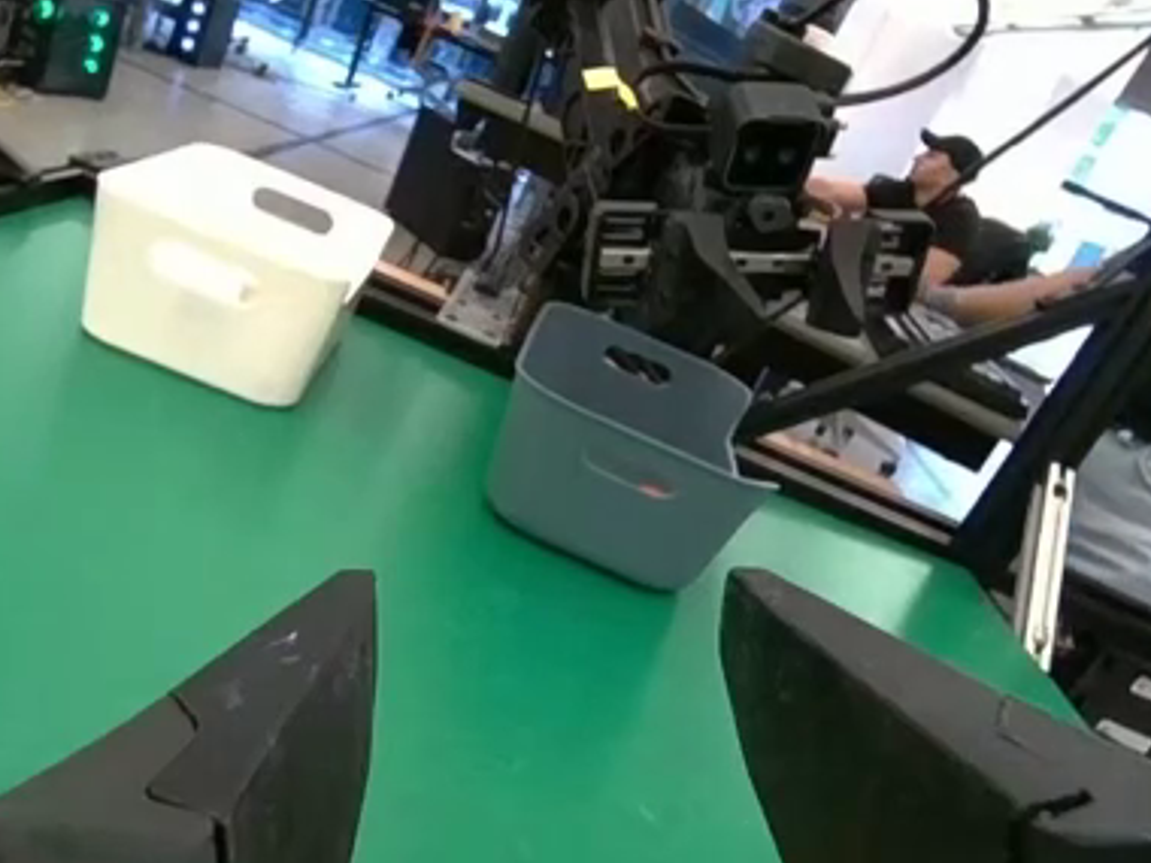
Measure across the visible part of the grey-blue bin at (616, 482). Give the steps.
Actual span ≈ 13.0 cm
Edges: (510, 402), (751, 507)
Span in pixels = √((751 − 510)² + (507 − 402)²) = 263 px
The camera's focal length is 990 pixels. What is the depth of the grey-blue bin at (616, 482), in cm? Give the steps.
Depth = focal length × actual span ÷ span in pixels = 990 × 13.0 ÷ 263 = 48.9 cm
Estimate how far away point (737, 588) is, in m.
0.102
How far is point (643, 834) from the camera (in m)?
0.348
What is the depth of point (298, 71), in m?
5.042
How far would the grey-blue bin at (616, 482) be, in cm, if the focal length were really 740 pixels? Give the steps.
Depth = focal length × actual span ÷ span in pixels = 740 × 13.0 ÷ 263 = 36.6 cm
